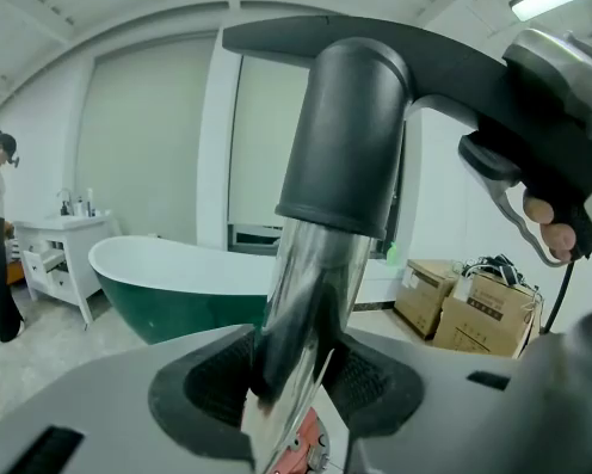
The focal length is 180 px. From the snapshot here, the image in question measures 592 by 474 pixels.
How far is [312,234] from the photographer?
0.08 meters

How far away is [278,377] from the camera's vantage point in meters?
0.09

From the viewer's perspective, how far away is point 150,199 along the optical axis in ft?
4.17

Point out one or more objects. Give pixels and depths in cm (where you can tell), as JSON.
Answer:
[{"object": "dark collar", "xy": [347, 137], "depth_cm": 6.9}, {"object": "chrome wand", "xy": [300, 305]}]

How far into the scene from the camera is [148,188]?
1247mm

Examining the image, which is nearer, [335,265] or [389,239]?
[335,265]

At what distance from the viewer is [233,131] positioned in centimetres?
129.8

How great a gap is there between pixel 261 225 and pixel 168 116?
1.26 metres

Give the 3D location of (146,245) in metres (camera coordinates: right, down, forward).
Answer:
(-1.026, 0.058, 1.010)

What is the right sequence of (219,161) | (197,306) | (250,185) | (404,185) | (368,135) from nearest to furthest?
(368,135) → (197,306) → (219,161) → (250,185) → (404,185)

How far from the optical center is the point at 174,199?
131.6 centimetres

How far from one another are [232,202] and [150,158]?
0.84m

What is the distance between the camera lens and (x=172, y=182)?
4.207 ft

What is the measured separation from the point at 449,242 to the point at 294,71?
2.25m

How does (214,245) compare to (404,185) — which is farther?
(404,185)

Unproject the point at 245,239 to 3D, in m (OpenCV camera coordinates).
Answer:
(-0.551, 0.026, 1.908)

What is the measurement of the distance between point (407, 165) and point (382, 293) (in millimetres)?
1270

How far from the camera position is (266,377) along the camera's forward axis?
0.09 m
